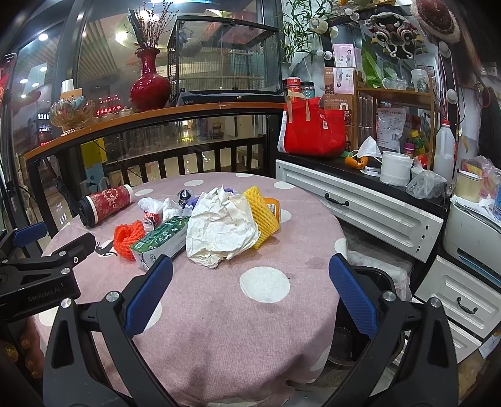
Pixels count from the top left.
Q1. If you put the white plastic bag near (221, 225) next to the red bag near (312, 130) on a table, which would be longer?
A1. The red bag

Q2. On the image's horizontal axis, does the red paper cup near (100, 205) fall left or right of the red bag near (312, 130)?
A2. Left

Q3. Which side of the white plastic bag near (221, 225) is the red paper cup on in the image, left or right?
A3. Left

